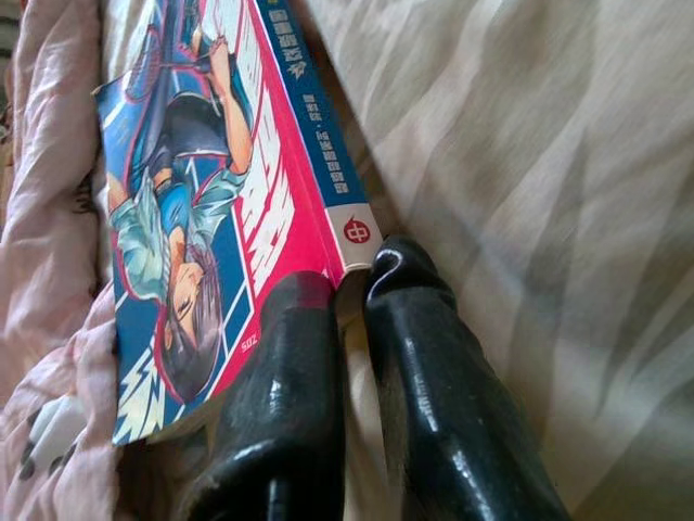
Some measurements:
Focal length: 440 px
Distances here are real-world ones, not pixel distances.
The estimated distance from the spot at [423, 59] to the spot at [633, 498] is nine centimetres.
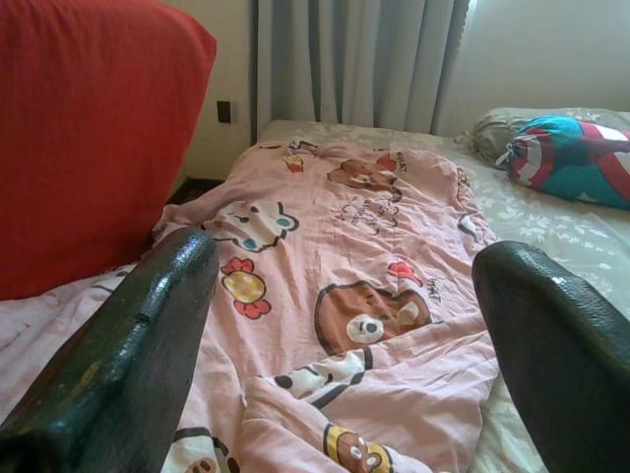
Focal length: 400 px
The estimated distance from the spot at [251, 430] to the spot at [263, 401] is three centimetres.
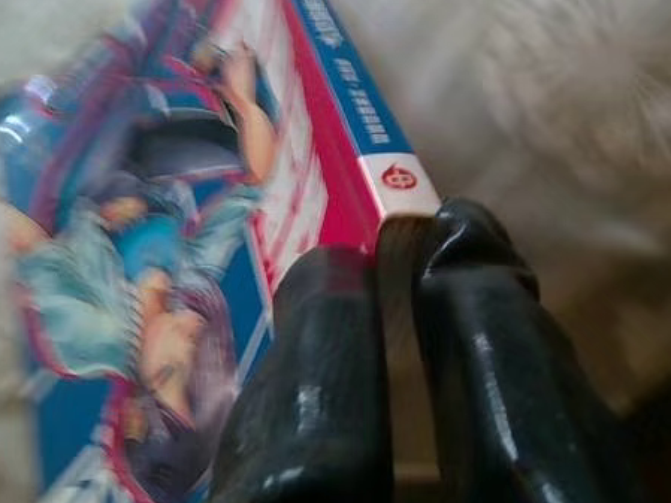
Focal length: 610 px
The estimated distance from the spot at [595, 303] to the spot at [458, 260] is eleven centimetres.
